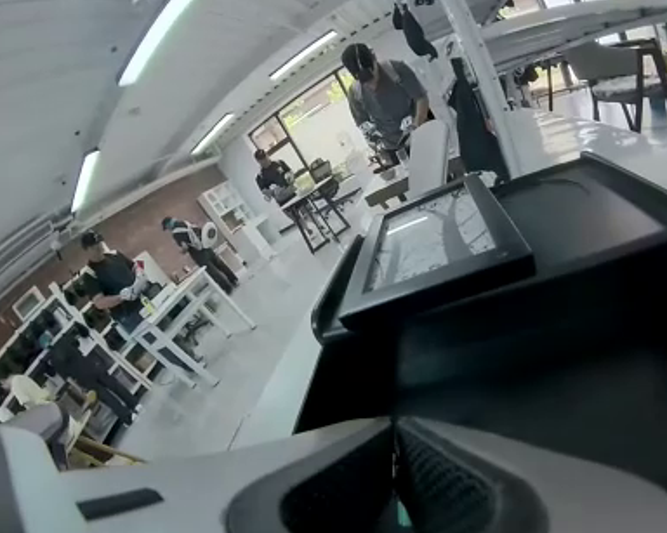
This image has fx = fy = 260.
What depth does the camera see the surface at (615,249) at? A rough figure will do.
~8 centimeters.
how much behind the surface at (442,224) is the surface at (372,238)
A rough figure will do.
~4 centimeters.
In this picture, how far from the camera is the surface at (350,273)? A rough figure will do.
~23 centimeters.
Which is farther out, the surface at (250,82) or the surface at (452,249)?
The surface at (250,82).
If I'm looking through this camera, how far away is the surface at (438,181)? A rough figure will do.
~51 centimeters.
